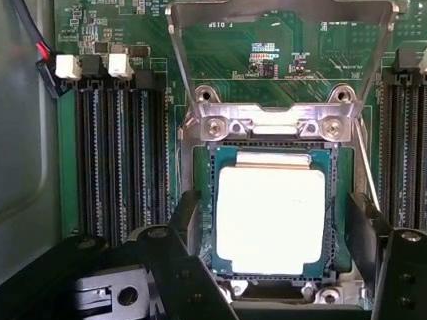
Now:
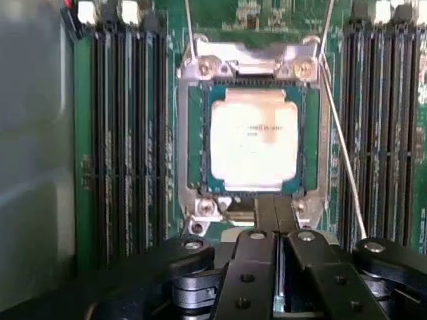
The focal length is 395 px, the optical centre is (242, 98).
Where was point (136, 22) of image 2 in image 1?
[126, 76]
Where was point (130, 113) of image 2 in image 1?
[124, 180]
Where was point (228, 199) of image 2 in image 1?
[243, 282]
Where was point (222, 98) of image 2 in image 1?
[233, 162]
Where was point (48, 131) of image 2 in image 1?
[24, 211]
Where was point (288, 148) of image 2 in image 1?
[316, 225]
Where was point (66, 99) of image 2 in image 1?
[49, 165]
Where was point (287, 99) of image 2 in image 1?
[313, 164]
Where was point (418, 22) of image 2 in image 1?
out of view
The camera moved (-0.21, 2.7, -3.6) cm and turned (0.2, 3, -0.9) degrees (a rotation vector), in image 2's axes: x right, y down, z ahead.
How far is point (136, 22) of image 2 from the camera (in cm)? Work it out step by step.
In image 1: (126, 76)
Lens distortion: small
Without the rotation = (126, 76) rotated by (-0.2, -3, 0.9) degrees = (104, 75)
Parallax in y = 75 − 22 = 53 px
Pixels from centre = 75 − 98 = -23 px
Depth = (focal length × move down − pixels from centre × move ahead) ÷ parallax = (395 × 2.7 − (-23) × (-3.6)) ÷ 53 = (1066.5 − 82.8) ÷ 53 = 983.7 ÷ 53 = 18.6 cm
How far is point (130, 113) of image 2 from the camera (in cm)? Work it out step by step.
In image 1: (124, 180)
Lens distortion: small
Without the rotation = (124, 180) rotated by (-0.2, -3, 0.9) degrees = (100, 181)
Parallax in y = 181 − 113 = 68 px
Pixels from centre = 181 − 98 = 83 px
Depth = (focal length × move down − pixels from centre × move ahead) ÷ parallax = (395 × 2.7 − 83 × (-3.6)) ÷ 68 = (1066.5 − (-298.8)) ÷ 68 = 1365.3 ÷ 68 = 20.1 cm
